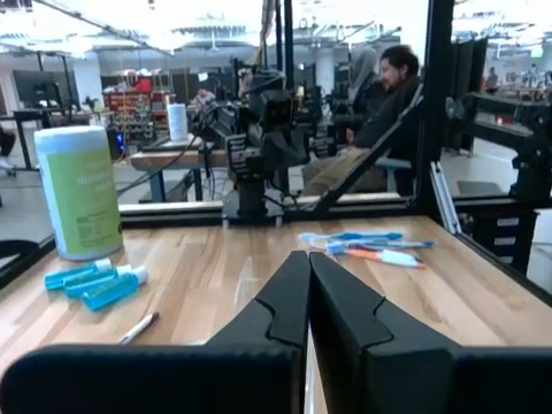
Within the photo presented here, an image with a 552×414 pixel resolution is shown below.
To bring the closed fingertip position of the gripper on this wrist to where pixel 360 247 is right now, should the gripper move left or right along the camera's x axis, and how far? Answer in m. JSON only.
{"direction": "right", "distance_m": 0.133}

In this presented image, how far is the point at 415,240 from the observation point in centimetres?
65.3

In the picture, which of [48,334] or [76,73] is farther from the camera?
[76,73]

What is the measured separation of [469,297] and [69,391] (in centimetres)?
53.0

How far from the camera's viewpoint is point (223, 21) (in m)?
4.335

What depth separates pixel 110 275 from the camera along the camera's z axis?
1.685 ft

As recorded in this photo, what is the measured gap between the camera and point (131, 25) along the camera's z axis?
14.240 ft

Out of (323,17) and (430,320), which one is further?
(323,17)

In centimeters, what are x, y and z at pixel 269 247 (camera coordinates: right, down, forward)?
(-1.1, 7.0, 64.1)

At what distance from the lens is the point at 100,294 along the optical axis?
476mm

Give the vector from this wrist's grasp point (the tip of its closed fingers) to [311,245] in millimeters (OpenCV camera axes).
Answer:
(51, 47, 537)

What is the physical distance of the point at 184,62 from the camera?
4.509 metres

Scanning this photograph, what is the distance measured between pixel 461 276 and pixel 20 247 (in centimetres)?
69.8

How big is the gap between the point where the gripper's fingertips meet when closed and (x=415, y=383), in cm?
6.7

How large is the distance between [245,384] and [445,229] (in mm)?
742

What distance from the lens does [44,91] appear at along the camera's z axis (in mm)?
4277

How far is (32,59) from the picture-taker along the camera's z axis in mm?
4497

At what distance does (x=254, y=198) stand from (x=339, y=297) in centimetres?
67.9

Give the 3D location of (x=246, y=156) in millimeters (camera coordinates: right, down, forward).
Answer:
(-48, -81, 608)

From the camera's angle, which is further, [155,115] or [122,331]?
[155,115]

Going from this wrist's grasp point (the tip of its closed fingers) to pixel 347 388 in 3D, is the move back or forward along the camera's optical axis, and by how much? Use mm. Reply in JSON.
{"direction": "back", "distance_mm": 40}

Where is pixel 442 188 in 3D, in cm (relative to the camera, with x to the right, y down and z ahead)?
(32.6, -3.7, 73.2)

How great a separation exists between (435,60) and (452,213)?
0.289 m

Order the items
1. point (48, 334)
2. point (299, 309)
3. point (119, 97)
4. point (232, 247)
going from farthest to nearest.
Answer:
1. point (119, 97)
2. point (232, 247)
3. point (48, 334)
4. point (299, 309)

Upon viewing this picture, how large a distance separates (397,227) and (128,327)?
0.510m

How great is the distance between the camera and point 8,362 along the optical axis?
37.7 centimetres

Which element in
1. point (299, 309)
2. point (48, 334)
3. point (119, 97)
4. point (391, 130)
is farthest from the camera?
point (119, 97)
